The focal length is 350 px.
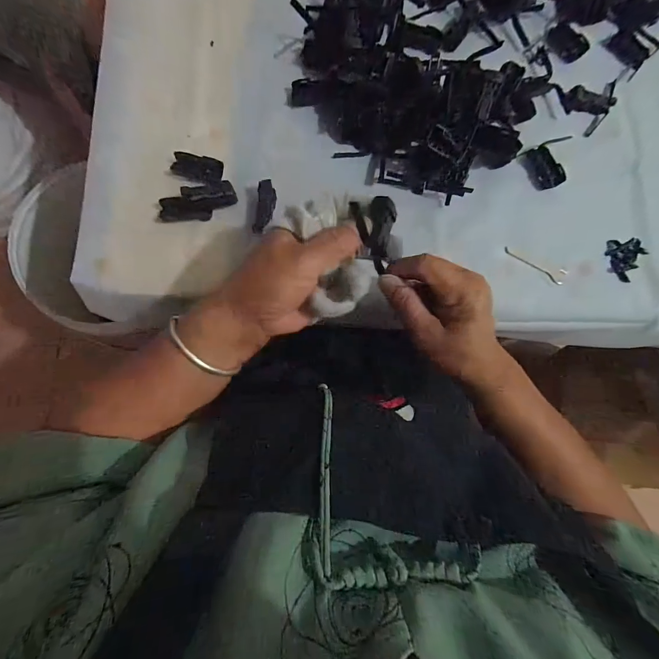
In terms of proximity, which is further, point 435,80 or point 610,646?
point 435,80

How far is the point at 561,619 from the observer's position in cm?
16.5

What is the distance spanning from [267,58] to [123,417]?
0.376m

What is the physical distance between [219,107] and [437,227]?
25.2 centimetres

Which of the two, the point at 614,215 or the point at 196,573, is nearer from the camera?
the point at 196,573

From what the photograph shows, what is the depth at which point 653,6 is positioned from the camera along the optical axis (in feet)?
1.356

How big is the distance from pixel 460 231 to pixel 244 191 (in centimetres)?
22.1

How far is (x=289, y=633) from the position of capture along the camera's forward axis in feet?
0.488

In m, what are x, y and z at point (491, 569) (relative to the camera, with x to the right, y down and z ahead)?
(0.087, 0.129, 0.191)

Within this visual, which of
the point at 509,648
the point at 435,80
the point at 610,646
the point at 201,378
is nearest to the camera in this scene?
the point at 509,648

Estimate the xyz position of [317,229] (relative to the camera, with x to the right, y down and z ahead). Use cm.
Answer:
(-0.9, -6.9, 24.4)

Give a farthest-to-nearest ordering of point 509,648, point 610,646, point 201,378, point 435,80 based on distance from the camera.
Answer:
point 435,80 → point 201,378 → point 610,646 → point 509,648

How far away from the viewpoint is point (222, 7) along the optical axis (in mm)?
367

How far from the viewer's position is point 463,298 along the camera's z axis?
9.73 inches

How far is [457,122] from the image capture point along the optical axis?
334 millimetres

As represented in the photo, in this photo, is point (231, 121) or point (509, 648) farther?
point (231, 121)

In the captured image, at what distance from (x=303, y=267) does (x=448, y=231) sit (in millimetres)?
188

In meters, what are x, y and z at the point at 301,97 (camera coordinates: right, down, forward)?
(-0.029, -0.238, 0.361)

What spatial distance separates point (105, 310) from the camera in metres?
0.320

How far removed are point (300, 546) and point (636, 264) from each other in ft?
1.369

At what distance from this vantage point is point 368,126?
0.353 metres

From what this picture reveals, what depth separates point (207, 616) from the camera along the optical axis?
144mm

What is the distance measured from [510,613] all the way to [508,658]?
0.072ft
